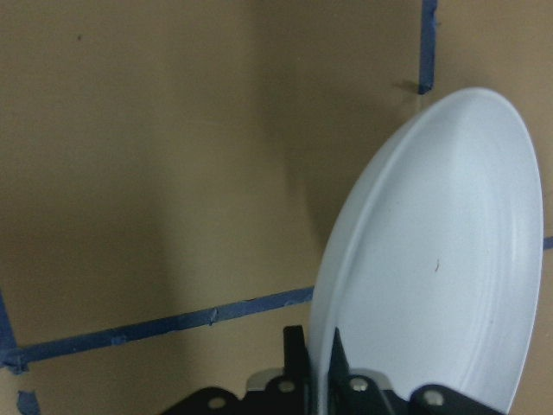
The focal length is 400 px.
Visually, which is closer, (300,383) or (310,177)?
(300,383)

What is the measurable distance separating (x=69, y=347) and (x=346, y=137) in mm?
202

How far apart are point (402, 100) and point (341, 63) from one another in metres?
0.04

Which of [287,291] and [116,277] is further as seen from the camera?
[287,291]

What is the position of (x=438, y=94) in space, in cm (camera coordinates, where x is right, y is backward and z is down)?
(9.5, -24.8, -6.8)

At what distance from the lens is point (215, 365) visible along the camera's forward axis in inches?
10.34

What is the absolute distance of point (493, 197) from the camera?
225 mm

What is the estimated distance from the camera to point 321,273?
14.7 cm

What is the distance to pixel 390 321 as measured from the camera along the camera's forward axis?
0.20m

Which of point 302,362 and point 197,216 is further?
point 197,216

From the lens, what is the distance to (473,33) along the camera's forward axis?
24.1 centimetres

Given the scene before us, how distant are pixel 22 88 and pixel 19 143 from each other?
0.085ft

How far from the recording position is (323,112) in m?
0.23

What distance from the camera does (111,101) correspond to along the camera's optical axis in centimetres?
20.0

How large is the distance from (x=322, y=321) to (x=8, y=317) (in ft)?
0.60

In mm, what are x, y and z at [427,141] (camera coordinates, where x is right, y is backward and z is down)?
(66, -187, -30)

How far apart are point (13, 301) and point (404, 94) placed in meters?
0.25

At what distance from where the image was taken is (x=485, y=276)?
0.24 m

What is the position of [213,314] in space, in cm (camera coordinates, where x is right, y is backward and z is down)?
(-4.4, -25.3, 6.7)

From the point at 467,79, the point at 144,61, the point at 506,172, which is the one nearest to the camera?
the point at 144,61

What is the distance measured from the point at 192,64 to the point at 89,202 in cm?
9.0

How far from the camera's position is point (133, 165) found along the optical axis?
0.21m

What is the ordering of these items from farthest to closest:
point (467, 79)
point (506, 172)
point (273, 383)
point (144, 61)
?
point (467, 79) → point (506, 172) → point (144, 61) → point (273, 383)
